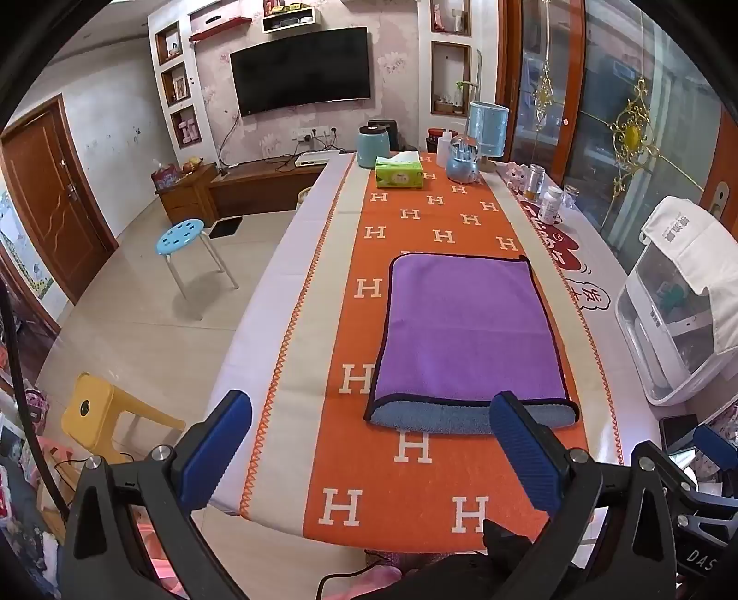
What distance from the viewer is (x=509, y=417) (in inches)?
3.54

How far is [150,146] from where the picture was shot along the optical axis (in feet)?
7.20

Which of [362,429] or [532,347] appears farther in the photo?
[532,347]

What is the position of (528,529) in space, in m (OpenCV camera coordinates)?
(0.192, 0.258, 0.223)

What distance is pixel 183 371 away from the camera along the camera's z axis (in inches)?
49.44

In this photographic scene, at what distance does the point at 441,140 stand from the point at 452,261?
555 mm

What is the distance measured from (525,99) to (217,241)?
234.0 centimetres

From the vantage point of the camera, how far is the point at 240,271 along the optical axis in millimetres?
1732

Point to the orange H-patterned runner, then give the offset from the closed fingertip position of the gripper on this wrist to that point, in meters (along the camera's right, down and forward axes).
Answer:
(415, 461), offset (0.057, 0.142, 0.170)

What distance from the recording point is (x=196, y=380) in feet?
4.02

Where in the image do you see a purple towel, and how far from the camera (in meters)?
[466,333], 0.414 meters

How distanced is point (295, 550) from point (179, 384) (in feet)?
3.25

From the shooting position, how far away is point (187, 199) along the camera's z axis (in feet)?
6.37

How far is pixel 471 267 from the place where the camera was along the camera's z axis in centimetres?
51.1

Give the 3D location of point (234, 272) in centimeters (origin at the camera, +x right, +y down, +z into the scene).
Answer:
(-88.1, -27.1, 172.6)

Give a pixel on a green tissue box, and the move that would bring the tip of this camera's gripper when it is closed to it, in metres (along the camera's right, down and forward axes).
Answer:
[398, 173], offset (0.087, -0.420, 0.583)

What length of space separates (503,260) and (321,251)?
373mm

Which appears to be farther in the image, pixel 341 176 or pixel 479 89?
pixel 479 89

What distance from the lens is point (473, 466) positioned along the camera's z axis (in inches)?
11.38

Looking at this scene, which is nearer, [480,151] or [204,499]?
[204,499]
